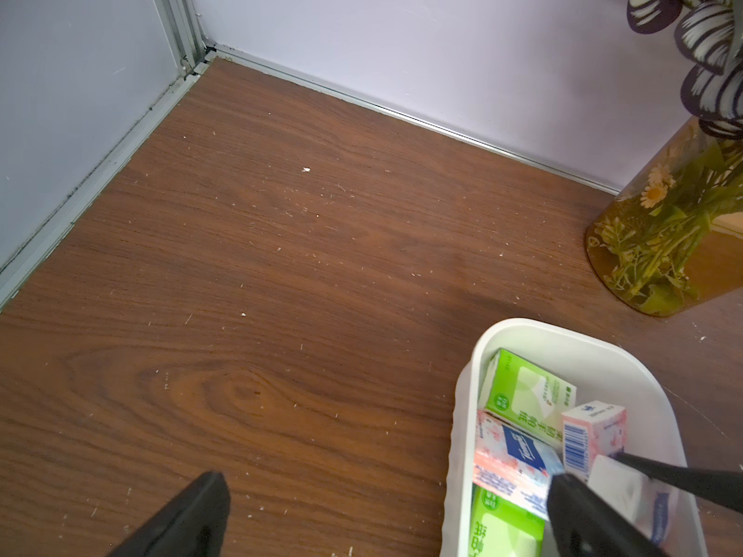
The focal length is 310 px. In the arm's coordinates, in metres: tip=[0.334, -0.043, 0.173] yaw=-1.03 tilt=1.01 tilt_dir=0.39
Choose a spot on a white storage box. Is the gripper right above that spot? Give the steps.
White storage box: at (609, 376)
Where the gripper would land: (343, 488)
Offset right in the picture ≈ 0.206 m
Offset up in the picture ≈ 0.075 m
Picture right, in the arm's axes = (cos(yaw), sin(yaw)) = (cos(-1.03), sin(-1.03)) = (0.515, -0.857)
Picture up, in the arm's axes = (-sin(yaw), cos(yaw)) = (0.857, 0.515)
Move = offset right × picture right + offset up × picture up = 0.206 × (0.515, -0.857) + 0.075 × (0.857, 0.515) = (0.170, -0.138) m
Target = tip + move = (0.334, -0.043) + (0.170, -0.138) = (0.504, -0.181) m
Length of the move = √(0.170² + (-0.138)²) = 0.219 m
Lined up (within 0.02 m)? 0.219 ≥ 0.02, so no
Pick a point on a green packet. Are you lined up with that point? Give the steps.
Green packet: at (525, 395)
Where the gripper would land: (343, 488)
Offset right in the picture ≈ 0.140 m
Offset up in the picture ≈ 0.062 m
Picture right, in the arm's axes = (cos(yaw), sin(yaw)) = (cos(-1.03), sin(-1.03)) = (0.515, -0.857)
Picture up, in the arm's axes = (-sin(yaw), cos(yaw)) = (0.857, 0.515)
Move = offset right × picture right + offset up × picture up = 0.140 × (0.515, -0.857) + 0.062 × (0.857, 0.515) = (0.125, -0.088) m
Target = tip + move = (0.334, -0.043) + (0.125, -0.088) = (0.459, -0.131) m
Length of the move = √(0.125² + (-0.088)²) = 0.153 m
Lined up (within 0.02 m)? 0.153 ≥ 0.02, so no
